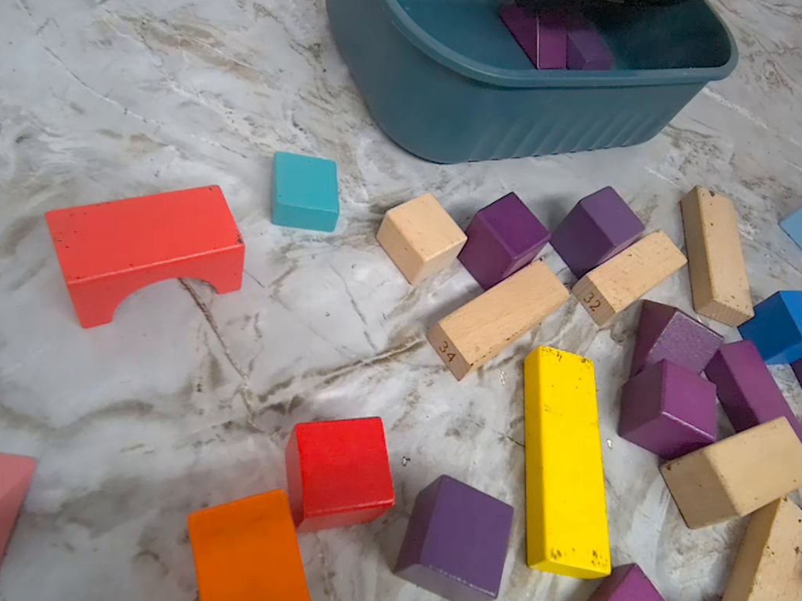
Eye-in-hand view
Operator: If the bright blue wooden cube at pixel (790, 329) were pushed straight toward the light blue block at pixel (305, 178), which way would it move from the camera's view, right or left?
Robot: Left.
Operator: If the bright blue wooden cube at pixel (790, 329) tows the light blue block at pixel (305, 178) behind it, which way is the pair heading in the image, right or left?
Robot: Right.
